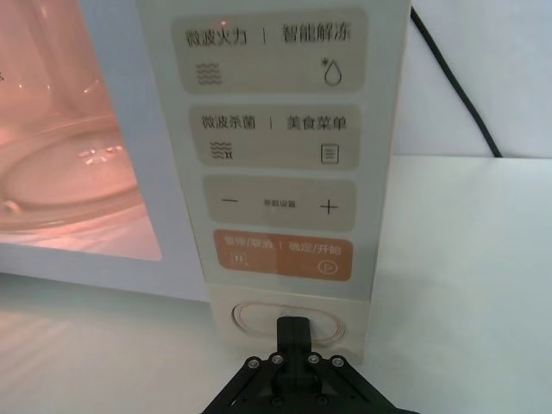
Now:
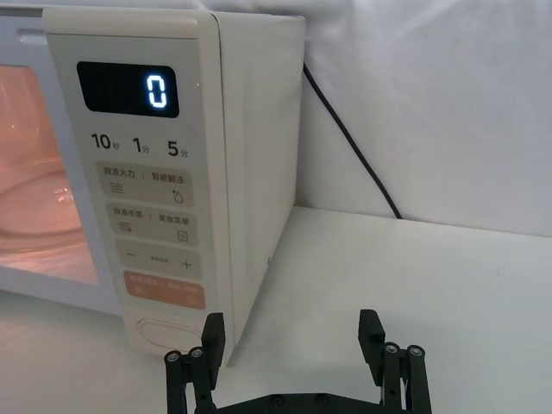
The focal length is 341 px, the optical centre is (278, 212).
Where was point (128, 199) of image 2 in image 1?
[230, 95]
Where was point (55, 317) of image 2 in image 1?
[105, 308]
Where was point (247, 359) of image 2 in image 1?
[375, 345]
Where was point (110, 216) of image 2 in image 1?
[196, 134]
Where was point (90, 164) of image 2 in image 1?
[161, 30]
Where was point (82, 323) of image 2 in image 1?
[141, 312]
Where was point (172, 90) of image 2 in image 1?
out of view
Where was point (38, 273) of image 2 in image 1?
[78, 251]
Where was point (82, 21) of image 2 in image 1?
out of view
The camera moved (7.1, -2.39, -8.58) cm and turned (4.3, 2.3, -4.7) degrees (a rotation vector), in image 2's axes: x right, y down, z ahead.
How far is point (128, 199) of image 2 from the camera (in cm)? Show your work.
Same point in image 1: (230, 95)
Lens distortion: small
With the camera's turn undone = (230, 95) rotated by (-4.3, -2.3, 4.7) degrees = (226, 118)
Shift in x = 226 - 128 = 98 px
Pixels from centre = 226 - 278 = -52 px
Depth = (focal length * move right - pixels from centre * move ahead) / shift = (341 * 7.1 - (-52) * (-8.58)) / 98 = (2421.1 - 446.16) / 98 = 1974.94 / 98 = 20.2 cm
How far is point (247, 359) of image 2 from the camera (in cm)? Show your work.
Same point in image 1: (375, 345)
Lens distortion: small
With the camera's turn undone = (375, 345) rotated by (-4.3, -2.3, 4.7) degrees = (351, 381)
Shift in x = 351 - 247 = 104 px
Pixels from centre = 351 - 278 = 73 px
Depth = (focal length * move right - pixels from centre * move ahead) / shift = (341 * 7.1 - 73 * (-8.58)) / 104 = (2421.1 - (-626.34)) / 104 = 3047.44 / 104 = 29.3 cm
